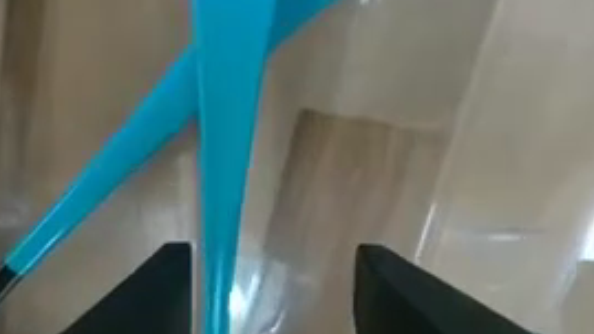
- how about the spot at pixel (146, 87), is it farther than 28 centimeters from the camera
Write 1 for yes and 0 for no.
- 0
